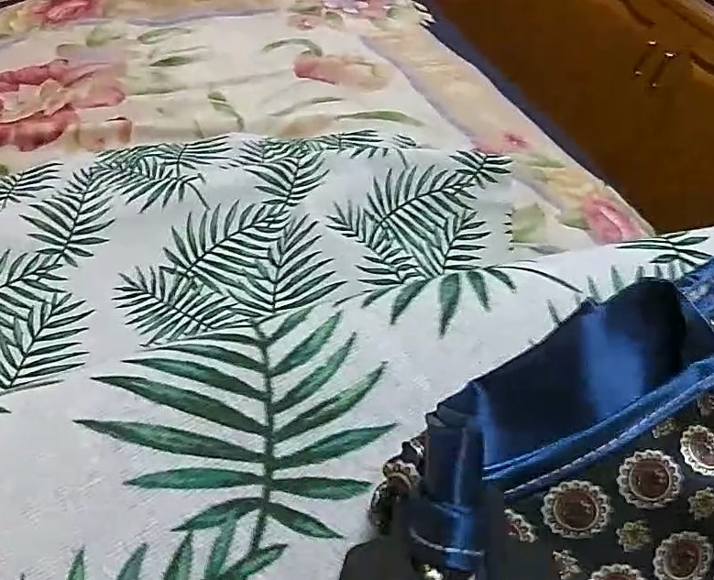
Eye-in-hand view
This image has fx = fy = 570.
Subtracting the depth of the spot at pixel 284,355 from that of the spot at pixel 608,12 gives 104.6 centimetres.
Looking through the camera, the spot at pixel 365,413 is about 14.6 centimetres away.
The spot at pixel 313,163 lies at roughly 52.5 centimetres from the camera.
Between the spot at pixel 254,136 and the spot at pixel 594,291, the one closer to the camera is the spot at pixel 594,291.
